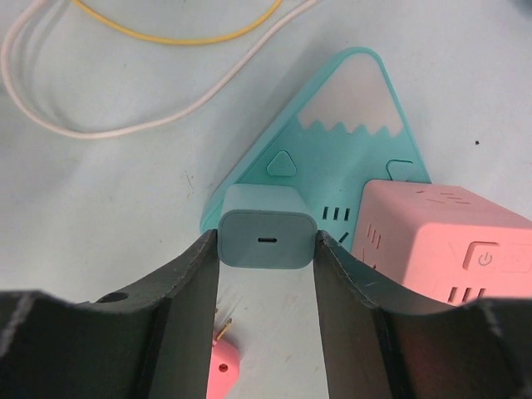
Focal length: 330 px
**Question:** With x set to the pale teal charger plug's center column, would img[:, :x] contain the pink cube socket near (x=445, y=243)'s center?
**Answer:** No

**Question:** If the pale teal charger plug is towed to the right on screen, is it being pulled toward the pink cube socket?
**Answer:** Yes

